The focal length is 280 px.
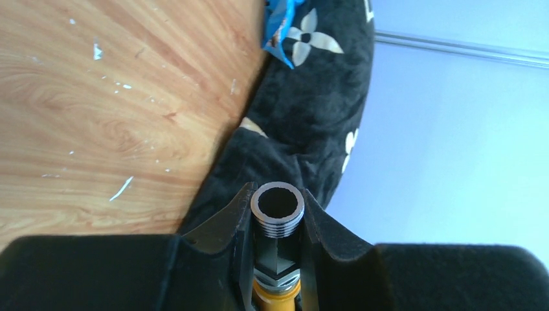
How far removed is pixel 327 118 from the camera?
52.5 cm

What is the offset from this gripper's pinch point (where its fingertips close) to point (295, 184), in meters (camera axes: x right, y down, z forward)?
(0.028, 0.025, 0.323)

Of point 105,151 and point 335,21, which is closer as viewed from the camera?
point 105,151

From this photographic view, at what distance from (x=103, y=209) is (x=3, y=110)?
128 millimetres

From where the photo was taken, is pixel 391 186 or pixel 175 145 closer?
pixel 175 145

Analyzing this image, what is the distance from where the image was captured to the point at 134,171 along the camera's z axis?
12.03 inches

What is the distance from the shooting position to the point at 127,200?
0.307 meters

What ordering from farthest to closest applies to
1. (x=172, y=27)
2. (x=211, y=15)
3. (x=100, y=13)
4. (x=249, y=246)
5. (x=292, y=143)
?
(x=292, y=143), (x=211, y=15), (x=172, y=27), (x=100, y=13), (x=249, y=246)

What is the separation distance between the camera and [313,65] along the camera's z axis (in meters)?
0.548

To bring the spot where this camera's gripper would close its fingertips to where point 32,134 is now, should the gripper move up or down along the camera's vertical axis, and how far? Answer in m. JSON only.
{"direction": "up", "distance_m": 0.036}

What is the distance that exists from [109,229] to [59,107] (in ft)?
0.457

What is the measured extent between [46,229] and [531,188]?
0.999 m

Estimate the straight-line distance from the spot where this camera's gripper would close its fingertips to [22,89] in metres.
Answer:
0.190

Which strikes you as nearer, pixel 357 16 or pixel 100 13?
pixel 100 13

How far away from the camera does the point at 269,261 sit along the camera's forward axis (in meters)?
0.123

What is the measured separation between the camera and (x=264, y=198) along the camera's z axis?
4.81 inches

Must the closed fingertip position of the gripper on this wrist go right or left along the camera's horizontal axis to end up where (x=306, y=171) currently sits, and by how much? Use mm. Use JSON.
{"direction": "right", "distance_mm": 49}

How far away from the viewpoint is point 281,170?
470 mm

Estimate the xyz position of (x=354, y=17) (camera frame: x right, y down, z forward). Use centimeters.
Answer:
(15.9, -29.7, 58.7)

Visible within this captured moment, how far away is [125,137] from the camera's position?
11.11 inches

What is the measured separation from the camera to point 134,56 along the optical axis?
0.874 feet

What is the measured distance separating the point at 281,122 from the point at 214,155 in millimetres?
137

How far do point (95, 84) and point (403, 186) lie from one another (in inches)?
30.64

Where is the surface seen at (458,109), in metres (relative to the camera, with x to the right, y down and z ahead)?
(0.519, -0.142, 0.801)

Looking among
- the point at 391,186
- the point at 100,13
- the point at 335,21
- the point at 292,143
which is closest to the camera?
the point at 100,13

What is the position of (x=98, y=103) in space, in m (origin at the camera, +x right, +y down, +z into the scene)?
(-0.159, -0.048, 0.243)

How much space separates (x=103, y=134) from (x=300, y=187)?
0.306 meters
